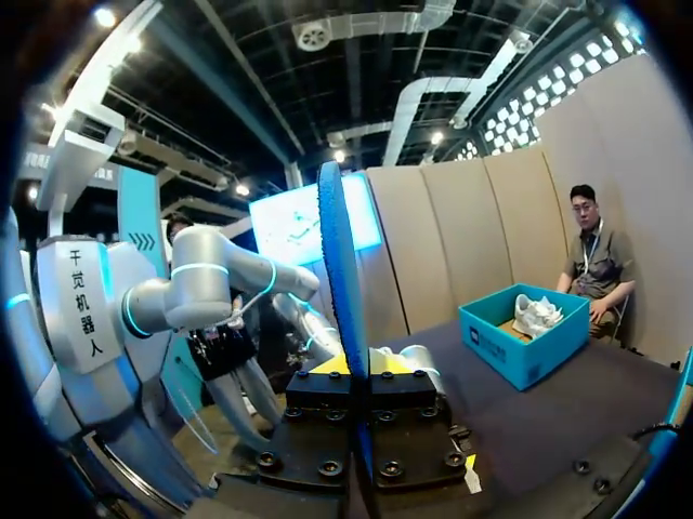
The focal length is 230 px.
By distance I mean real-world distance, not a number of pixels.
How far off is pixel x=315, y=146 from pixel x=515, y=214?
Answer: The distance is about 4.81 m.
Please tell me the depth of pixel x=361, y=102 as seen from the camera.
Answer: I'd estimate 3.83 m.
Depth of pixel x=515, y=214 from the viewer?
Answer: I'd estimate 2.13 m.
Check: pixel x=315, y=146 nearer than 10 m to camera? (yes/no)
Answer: Yes
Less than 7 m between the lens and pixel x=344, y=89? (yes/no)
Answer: Yes
